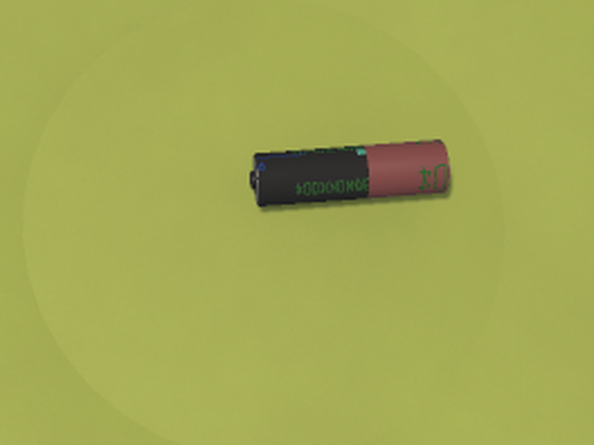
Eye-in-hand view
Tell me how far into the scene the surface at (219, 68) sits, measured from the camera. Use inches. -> ~12.1 inches
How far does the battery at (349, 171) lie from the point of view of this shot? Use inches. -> ~11.3 inches
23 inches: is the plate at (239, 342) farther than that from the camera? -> No
